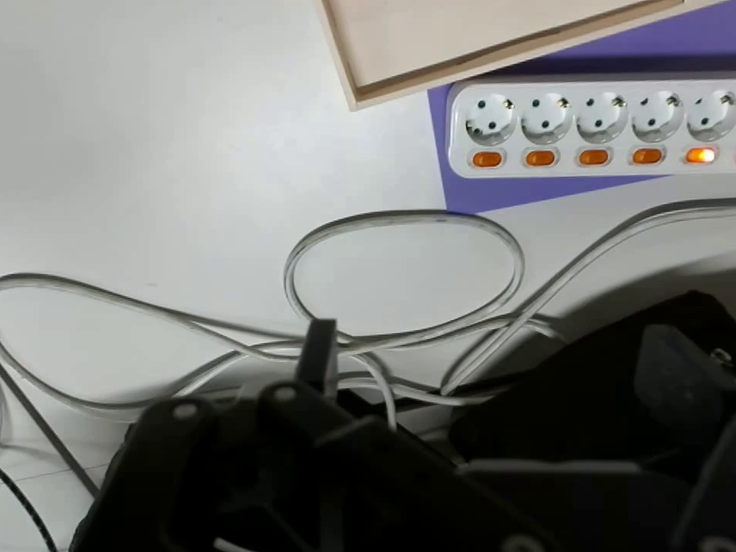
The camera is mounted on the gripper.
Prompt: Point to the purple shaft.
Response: I can't answer that: there isn't a purple shaft in the photo.

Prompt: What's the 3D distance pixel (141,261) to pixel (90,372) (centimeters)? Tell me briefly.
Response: They're about 15 cm apart.

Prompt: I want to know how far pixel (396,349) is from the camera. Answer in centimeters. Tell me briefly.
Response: Depth: 58 cm.

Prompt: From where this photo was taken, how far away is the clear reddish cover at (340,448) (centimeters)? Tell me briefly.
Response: I can't spot any clear reddish cover.

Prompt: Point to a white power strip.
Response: (620,142)

